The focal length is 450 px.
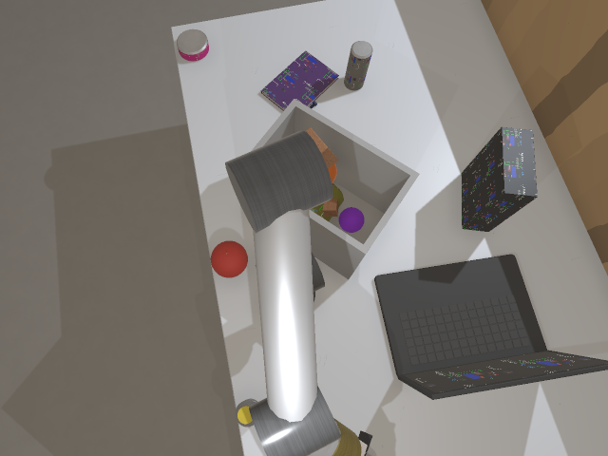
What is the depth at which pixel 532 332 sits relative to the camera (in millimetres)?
1018

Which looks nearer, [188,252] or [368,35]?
[368,35]

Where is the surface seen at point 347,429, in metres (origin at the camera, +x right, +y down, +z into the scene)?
(0.066, 0.314, 0.705)

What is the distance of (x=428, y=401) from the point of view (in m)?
0.970

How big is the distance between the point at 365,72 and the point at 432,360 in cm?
70.8

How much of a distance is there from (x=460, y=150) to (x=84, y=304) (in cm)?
135.1

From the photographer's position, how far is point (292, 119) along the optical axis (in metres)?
0.963

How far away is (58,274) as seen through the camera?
1.618 meters

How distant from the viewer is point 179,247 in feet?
5.496

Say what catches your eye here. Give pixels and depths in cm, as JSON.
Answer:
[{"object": "box", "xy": [499, 180], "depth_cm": 92.7}, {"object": "book", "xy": [300, 82], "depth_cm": 120.0}, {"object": "ball", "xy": [351, 219], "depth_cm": 103.0}, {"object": "can", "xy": [357, 65], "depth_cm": 111.3}]

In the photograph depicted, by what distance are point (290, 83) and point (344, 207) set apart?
1.230 feet

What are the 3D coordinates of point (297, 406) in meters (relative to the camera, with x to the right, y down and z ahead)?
(-0.009, 0.234, 0.592)

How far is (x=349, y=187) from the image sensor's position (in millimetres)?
1098

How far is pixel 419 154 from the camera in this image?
45.71 inches

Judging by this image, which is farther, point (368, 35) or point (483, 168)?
point (368, 35)

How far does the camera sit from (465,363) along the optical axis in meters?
0.988

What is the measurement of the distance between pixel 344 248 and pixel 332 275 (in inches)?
7.04

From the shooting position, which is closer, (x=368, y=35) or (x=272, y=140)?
(x=272, y=140)
